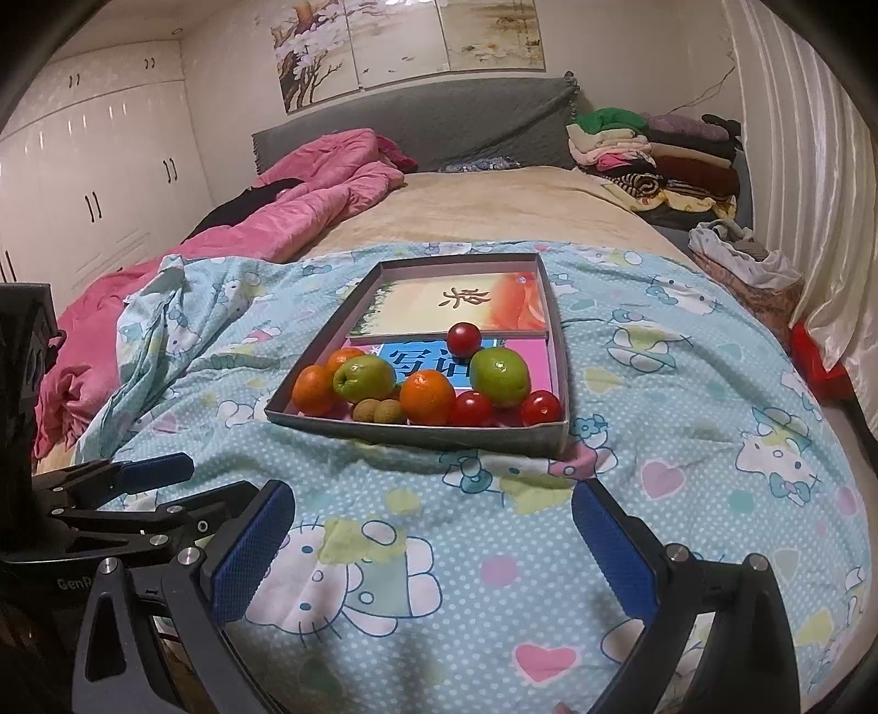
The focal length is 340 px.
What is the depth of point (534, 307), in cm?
33.9
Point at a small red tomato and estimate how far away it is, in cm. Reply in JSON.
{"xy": [541, 407], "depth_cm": 20.8}
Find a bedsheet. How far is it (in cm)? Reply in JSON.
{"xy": [425, 581], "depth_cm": 17.1}
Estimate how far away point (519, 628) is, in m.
0.136
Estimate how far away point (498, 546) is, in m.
0.178
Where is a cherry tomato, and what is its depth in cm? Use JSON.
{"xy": [465, 338], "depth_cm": 29.0}
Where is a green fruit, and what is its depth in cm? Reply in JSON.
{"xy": [498, 370], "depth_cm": 22.3}
